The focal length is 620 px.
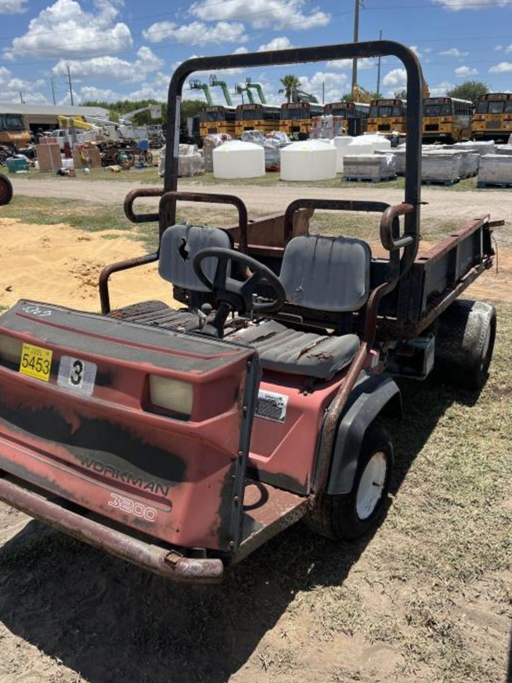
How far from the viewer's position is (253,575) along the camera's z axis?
8.67 feet

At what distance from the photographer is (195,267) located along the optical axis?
281cm

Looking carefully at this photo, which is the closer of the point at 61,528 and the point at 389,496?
the point at 61,528

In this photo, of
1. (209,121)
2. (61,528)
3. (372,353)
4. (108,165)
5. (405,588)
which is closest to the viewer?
(61,528)

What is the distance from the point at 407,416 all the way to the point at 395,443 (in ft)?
1.28

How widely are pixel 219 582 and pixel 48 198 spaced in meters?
17.0

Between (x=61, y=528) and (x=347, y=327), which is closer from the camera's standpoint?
(x=61, y=528)

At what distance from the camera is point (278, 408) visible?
8.65 ft

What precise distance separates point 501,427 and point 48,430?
109 inches

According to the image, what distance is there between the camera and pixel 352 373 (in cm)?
264

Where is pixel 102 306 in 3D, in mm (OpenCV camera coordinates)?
(-908, -207, 3623)

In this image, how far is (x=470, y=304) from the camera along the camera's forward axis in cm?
440

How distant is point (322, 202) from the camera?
3.46 m

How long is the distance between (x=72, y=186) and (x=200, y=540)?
2087 centimetres

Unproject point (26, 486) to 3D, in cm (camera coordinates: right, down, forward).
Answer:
(-86, 54, 230)

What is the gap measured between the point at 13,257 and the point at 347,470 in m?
7.66

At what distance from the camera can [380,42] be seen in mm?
2859

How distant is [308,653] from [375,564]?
58 centimetres

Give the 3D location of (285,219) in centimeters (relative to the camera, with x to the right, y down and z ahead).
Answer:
(19, -79, 396)

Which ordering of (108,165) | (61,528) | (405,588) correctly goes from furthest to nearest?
(108,165)
(405,588)
(61,528)

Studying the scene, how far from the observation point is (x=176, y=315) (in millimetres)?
3593

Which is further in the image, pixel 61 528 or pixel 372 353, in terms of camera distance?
pixel 372 353

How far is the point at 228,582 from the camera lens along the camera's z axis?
2606 mm
